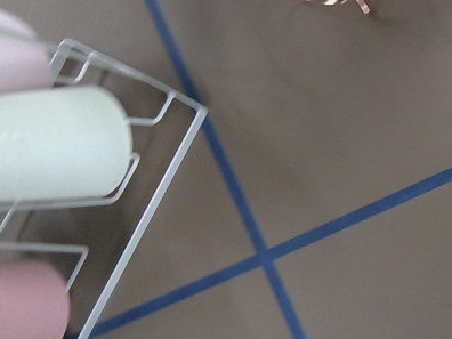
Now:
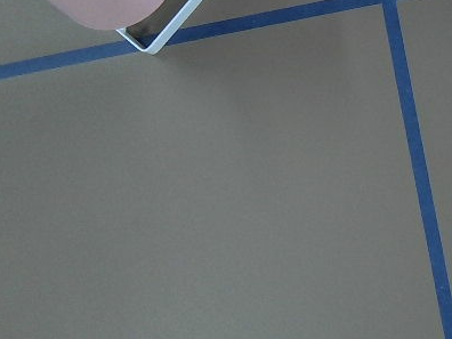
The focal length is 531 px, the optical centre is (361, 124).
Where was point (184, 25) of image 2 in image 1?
[100, 320]
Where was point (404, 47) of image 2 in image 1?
[288, 300]
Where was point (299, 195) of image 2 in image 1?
out of view
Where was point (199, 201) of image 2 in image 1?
out of view
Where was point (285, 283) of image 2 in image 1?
out of view
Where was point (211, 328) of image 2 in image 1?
out of view
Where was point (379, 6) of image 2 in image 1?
[260, 269]
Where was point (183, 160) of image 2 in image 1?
out of view
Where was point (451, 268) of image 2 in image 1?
out of view
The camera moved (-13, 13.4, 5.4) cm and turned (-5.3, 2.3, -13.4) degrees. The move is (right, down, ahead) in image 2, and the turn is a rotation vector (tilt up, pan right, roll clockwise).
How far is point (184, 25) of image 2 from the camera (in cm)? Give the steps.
Same point in image 1: (100, 320)
Lens distortion: small
Corrected for the turn = (100, 320) rotated by (5.3, -2.3, 13.4) degrees = (47, 203)
Disparity in y = 203 - 25 = 178 px
Pixels from centre = 203 - 124 = 79 px
Depth = (focal length * move down - pixels from centre * move ahead) / disparity = (531 * 13.4 - 79 * 5.4) / 178 = (7115.4 - 426.6) / 178 = 6688.8 / 178 = 37.6 cm
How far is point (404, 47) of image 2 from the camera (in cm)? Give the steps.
Same point in image 1: (288, 300)
Lens distortion: small
Corrected for the turn = (288, 300) rotated by (5.3, -2.3, 13.4) degrees = (236, 225)
Disparity in y = 225 - 47 = 178 px
Pixels from centre = 225 - 124 = 101 px
Depth = (focal length * move down - pixels from centre * move ahead) / disparity = (531 * 13.4 - 101 * 5.4) / 178 = (7115.4 - 545.4) / 178 = 6570 / 178 = 36.9 cm
